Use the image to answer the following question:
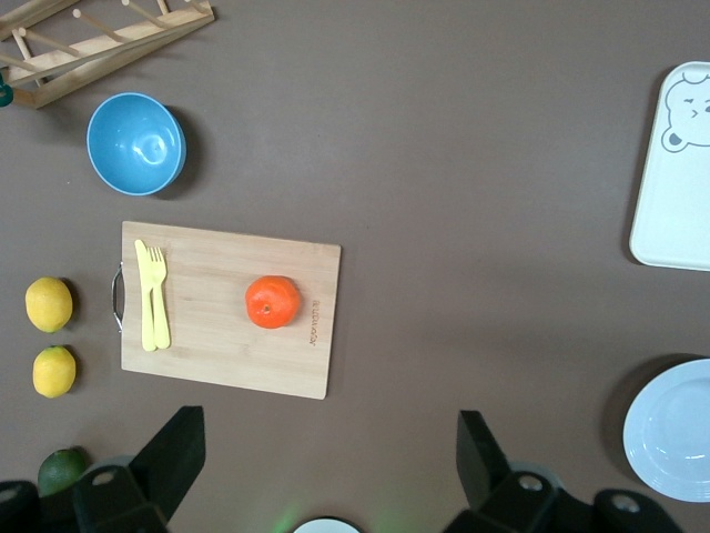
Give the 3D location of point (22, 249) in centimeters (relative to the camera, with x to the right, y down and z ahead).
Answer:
(-52.8, -3.5, 67.1)

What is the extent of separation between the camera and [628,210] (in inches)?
23.49

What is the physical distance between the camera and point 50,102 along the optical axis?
630mm

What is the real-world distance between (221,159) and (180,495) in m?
0.57

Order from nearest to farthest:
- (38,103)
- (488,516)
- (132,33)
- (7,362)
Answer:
(488,516), (132,33), (38,103), (7,362)

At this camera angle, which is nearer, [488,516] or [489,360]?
[488,516]

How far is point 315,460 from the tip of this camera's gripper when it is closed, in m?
0.58

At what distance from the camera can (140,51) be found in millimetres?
600

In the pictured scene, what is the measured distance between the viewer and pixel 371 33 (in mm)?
583

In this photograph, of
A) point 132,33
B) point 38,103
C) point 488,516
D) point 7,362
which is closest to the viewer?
point 488,516

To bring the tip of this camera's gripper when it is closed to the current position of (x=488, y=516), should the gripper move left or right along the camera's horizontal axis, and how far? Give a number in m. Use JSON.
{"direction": "right", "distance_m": 0.037}

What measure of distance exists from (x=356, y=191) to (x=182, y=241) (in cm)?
26.9

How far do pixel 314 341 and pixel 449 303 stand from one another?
0.687ft

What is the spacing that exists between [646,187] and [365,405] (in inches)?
20.13

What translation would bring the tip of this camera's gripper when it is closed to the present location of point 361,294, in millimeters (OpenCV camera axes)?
(14, -27, 478)

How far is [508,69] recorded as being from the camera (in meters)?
0.58

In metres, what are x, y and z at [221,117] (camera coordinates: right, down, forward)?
(-0.197, -0.222, 0.616)

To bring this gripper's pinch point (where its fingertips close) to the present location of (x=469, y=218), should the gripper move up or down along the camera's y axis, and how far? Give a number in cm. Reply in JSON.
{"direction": "up", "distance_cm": 13.8}

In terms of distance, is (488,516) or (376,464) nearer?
(488,516)

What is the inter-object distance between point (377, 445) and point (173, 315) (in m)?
0.38

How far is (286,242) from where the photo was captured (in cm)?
62.5

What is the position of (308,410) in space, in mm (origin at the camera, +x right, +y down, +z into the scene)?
(-78, 219, 678)

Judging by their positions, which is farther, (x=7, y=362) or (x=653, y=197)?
(x=7, y=362)

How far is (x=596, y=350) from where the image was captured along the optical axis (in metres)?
0.63

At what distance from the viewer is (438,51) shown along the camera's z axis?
22.86 inches

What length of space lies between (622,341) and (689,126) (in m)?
0.31

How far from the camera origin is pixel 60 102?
63.1 centimetres
